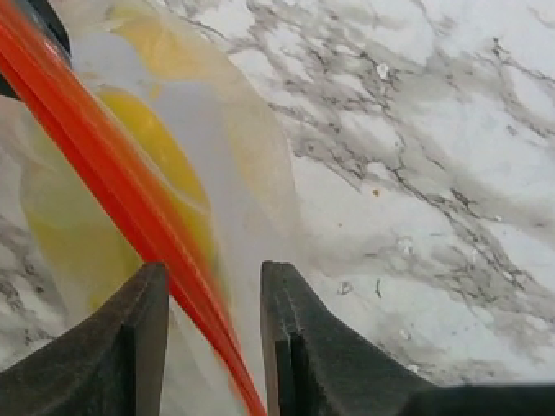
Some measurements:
Question: how far is it the surface at column 400, row 182 to the surface at column 38, row 7
Answer: Approximately 29.9 cm

Question: What's the spatial distance between the surface at column 27, row 17 and the surface at column 437, row 13?
Answer: Approximately 37.6 cm

Question: how much deeper in the frame is the surface at column 400, row 182 than the surface at column 38, row 7
Answer: Approximately 27.1 cm

Question: what depth is the surface at column 521, row 364 at
Answer: Approximately 36.3 cm

Question: dist the surface at column 318, row 27 to the surface at column 521, row 364?
Answer: Approximately 24.9 cm

